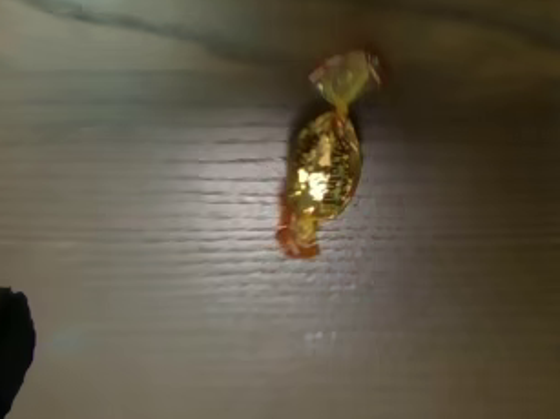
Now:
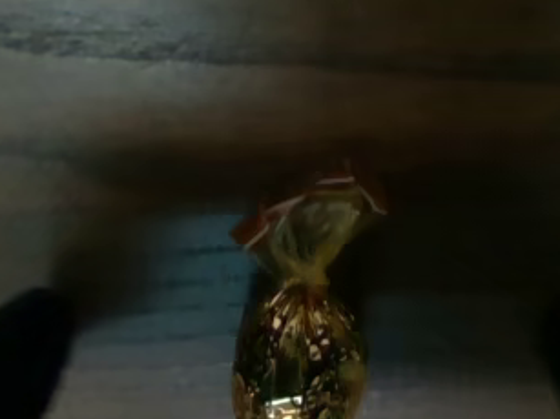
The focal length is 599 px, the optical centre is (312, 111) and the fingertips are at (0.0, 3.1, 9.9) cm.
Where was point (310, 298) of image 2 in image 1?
[337, 119]
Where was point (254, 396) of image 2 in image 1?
[302, 170]
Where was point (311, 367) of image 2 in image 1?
[335, 154]
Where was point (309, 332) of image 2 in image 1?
[335, 136]
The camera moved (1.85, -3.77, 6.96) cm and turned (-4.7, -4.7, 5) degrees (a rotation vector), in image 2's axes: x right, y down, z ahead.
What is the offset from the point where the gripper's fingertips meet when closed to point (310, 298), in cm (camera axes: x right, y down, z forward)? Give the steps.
Same point in image 1: (337, 119)
Lens distortion: small
With the camera's turn undone = (337, 119) rotated by (4.7, 4.7, -5) degrees = (385, 65)
Parallax in y = 65 − 298 = -233 px
Pixels from centre = 65 − 111 = -46 px
Depth = (focal length × move down − pixels from centre × move ahead) ÷ parallax = (599 × (-3.77) − (-46) × 6.96) ÷ (-233) = (-2258.23 − (-320.16)) ÷ (-233) = -1938.07 ÷ (-233) = 8.3 cm
Right of the camera = (x − centre x) × depth ÷ focal length = (310 − 312) × 8.3 ÷ 599 = 0.0 cm
Down from the camera = (y − centre y) × depth ÷ focal length = (298 − 111) × 8.3 ÷ 599 = 2.6 cm
From the fingertips = (right, down, depth) − fingertips = (0.0, 2.6, 8.3) − (0.0, 3.1, 9.9) = (0.0, -0.5, -1.6) cm
Would the fingertips close on that exact spot? maybe
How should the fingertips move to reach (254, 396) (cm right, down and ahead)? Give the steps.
Same point in image 1: (302, 170)
Lens distortion: small
With the camera's turn undone = (302, 170) rotated by (4.7, 4.7, -5) degrees = (354, 119)
Parallax in y = 119 − 396 = -277 px
Pixels from centre = 119 − 111 = 8 px
Depth = (focal length × move down − pixels from centre × move ahead) ÷ parallax = (599 × (-3.77) − 8 × 6.96) ÷ (-277) = (-2258.23 − 55.68) ÷ (-277) = -2313.91 ÷ (-277) = 8.4 cm
Right of the camera = (x − centre x) × depth ÷ focal length = (254 − 312) × 8.4 ÷ 599 = -0.8 cm
Down from the camera = (y − centre y) × depth ÷ focal length = (396 − 111) × 8.4 ÷ 599 = 4.0 cm
From the fingertips = (right, down, depth) − fingertips = (-0.8, 4.0, 8.4) − (0.0, 3.1, 9.9) = (-0.8, 0.9, -1.5) cm
Would the fingertips close on that exact spot? yes
